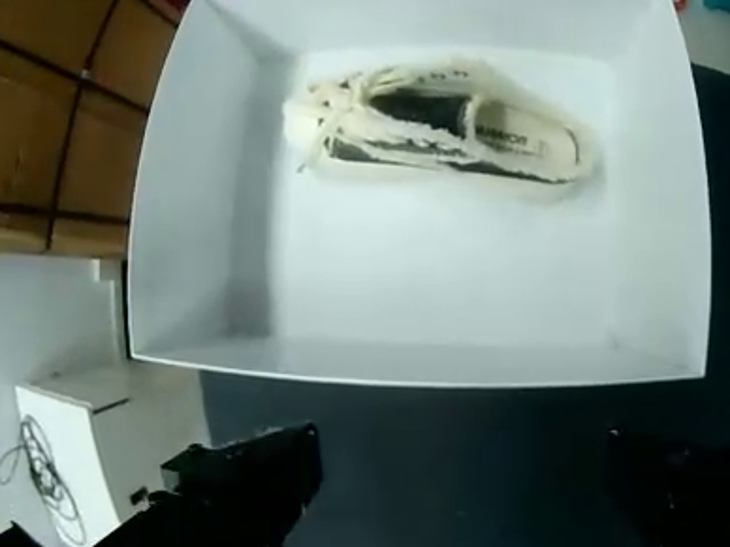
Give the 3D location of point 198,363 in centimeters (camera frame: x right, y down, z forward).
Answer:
(-11.0, 5.5, 23.7)

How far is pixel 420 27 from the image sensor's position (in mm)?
311

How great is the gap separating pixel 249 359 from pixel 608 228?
31.2 centimetres

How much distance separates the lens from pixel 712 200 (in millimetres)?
279

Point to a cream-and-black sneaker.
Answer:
(452, 132)

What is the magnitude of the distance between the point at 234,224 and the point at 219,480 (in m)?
0.333

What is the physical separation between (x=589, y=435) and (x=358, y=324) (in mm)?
239

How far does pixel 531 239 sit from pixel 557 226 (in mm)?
27

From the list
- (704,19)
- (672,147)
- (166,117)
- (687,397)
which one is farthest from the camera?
(704,19)

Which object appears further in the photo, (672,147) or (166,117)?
(166,117)

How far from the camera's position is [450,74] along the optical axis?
0.848 feet

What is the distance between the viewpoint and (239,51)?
0.326 metres

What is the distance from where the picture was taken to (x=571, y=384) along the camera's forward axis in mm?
183

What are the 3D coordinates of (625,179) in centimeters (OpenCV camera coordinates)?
(22.1, -8.7, 28.5)

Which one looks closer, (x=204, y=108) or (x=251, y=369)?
(x=251, y=369)

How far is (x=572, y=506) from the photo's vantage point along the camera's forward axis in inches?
11.86

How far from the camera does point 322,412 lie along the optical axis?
0.360 meters

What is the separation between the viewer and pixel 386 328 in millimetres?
346
